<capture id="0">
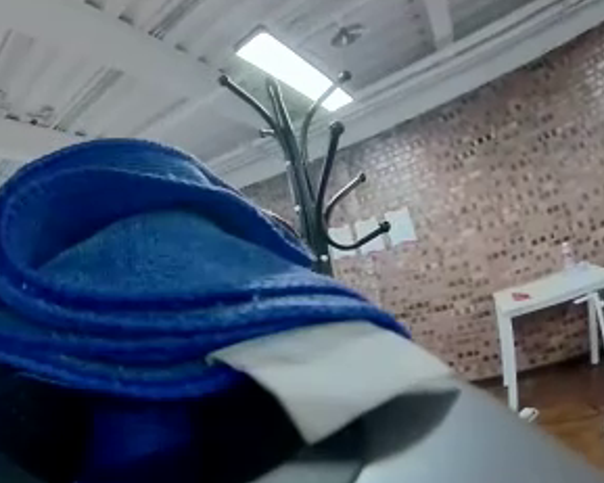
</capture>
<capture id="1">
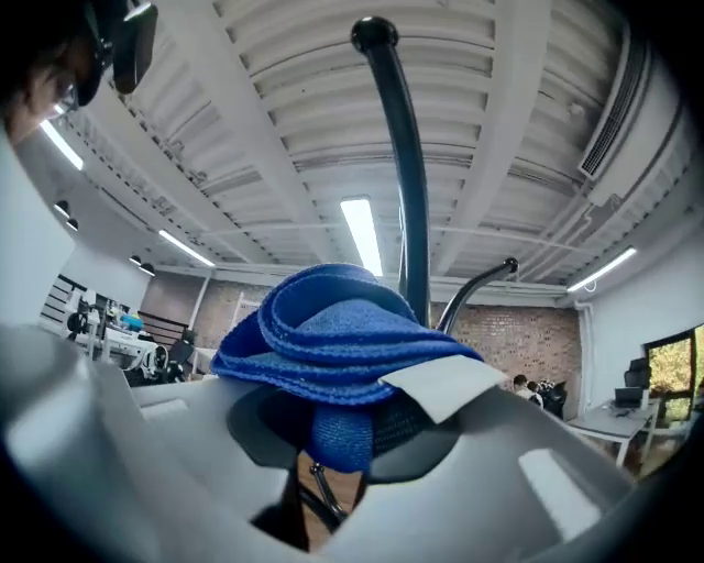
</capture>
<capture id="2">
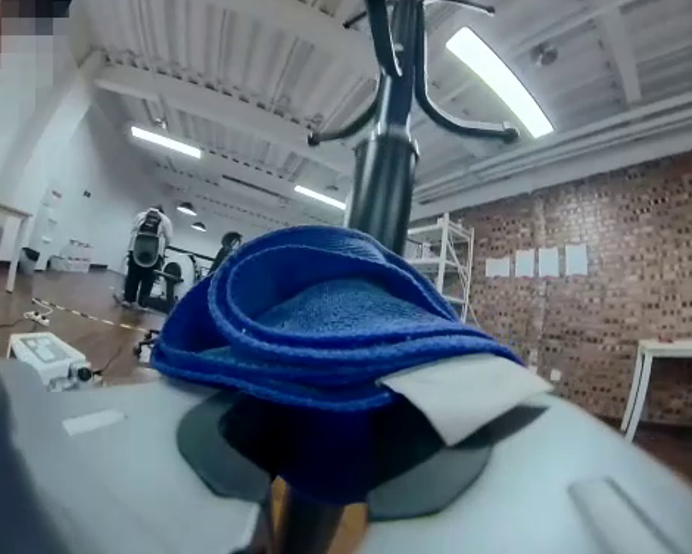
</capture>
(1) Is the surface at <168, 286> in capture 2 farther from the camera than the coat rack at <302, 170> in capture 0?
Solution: Yes.
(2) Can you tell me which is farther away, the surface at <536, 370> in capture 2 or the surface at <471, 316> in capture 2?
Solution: The surface at <471, 316> in capture 2.
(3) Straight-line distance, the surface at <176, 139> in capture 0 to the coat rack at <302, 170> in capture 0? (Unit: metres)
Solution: ~3.01m.
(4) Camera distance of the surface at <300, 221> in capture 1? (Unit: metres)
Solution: ~1.65m.
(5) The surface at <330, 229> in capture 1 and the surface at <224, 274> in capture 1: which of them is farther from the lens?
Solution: The surface at <224, 274> in capture 1.
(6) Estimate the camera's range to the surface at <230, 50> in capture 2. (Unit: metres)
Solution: ~1.37m.
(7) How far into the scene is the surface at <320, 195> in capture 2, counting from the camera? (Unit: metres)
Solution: ~3.41m.
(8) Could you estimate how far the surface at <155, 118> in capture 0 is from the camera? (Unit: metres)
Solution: ~2.59m.
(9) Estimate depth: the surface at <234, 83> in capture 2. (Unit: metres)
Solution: ~1.81m.
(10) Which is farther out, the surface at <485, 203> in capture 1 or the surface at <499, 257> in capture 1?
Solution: The surface at <499, 257> in capture 1.
